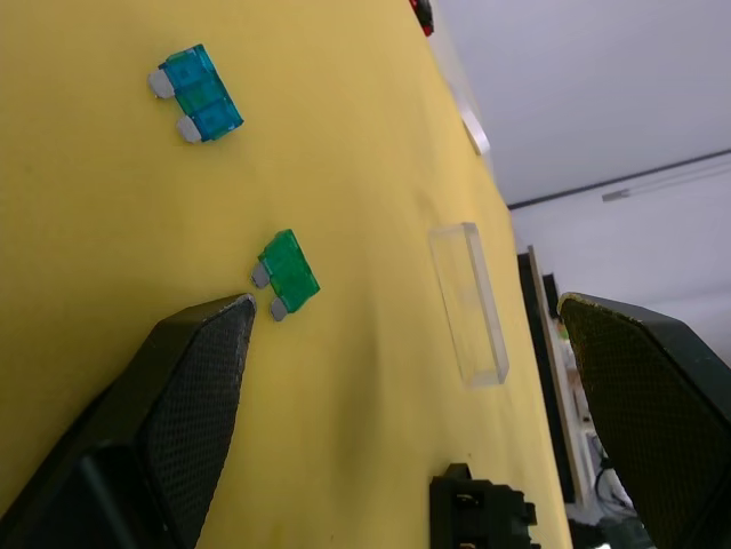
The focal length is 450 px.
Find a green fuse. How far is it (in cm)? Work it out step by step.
Pixel: (287, 272)
Endpoints: (266, 244), (301, 307)
Size in the image = sqrt((301 - 266)**2 + (307 - 244)**2) = 72 px
Actual size ~ 1.8 cm
Depth = focal length * actual size / size in the image = 450 * 1.8 / 72 = 11.2 cm
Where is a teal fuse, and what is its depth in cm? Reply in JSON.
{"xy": [197, 93], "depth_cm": 9.7}
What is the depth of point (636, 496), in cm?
7.1
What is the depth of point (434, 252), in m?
0.252
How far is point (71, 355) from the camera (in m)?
0.063
